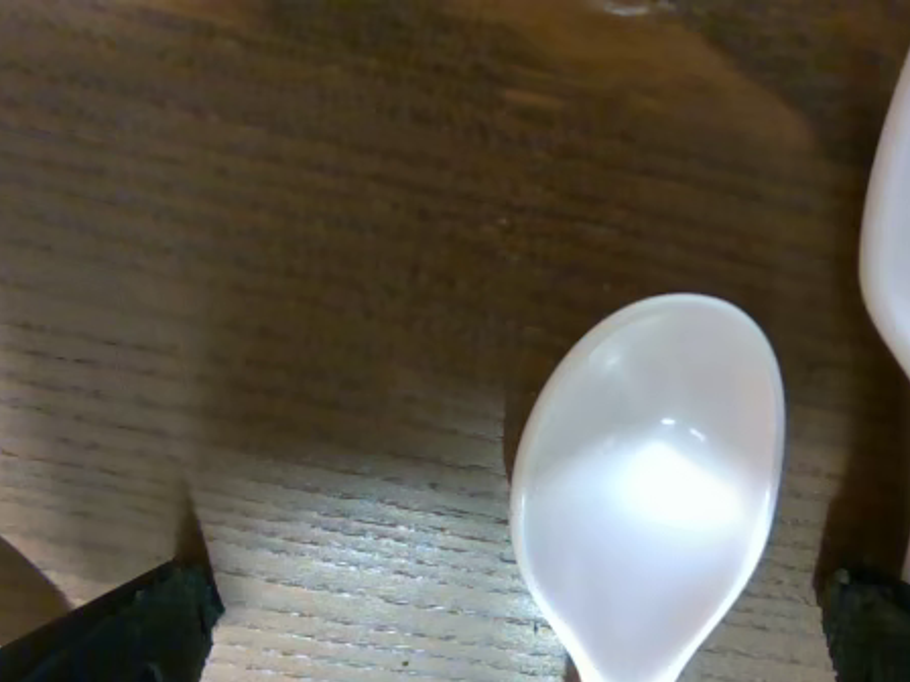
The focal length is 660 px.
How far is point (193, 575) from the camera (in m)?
0.09
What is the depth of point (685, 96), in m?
0.07
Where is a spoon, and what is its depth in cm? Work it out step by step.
Position in the image: (648, 463)
Edge pixels: (512, 498), (768, 526)
Size in the image = sqrt((768 - 512)^2 + (526 - 498)^2) = 258 px
Actual size ≈ 3.3 cm
Distance = focal length * actual size / size in the image = 660 * 3.3 / 258 = 8.4 cm
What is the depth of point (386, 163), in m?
0.07
